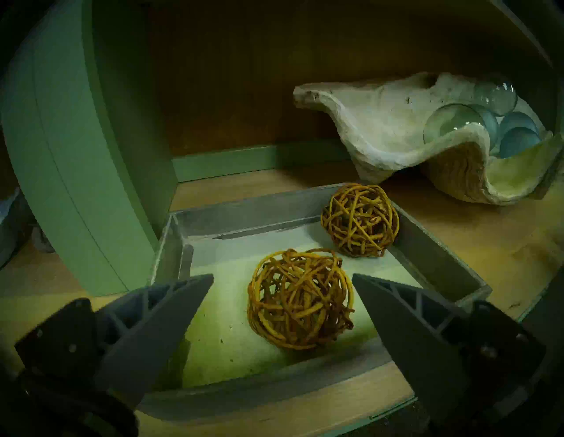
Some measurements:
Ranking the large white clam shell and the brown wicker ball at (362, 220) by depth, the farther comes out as the large white clam shell.
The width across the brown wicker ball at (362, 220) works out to 3 inches.
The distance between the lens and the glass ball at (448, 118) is 12 inches.
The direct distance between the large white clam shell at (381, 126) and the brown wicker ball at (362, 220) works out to 10 inches.
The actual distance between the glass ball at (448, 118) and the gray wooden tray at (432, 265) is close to 10 inches.
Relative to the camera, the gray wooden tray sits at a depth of 8 inches.
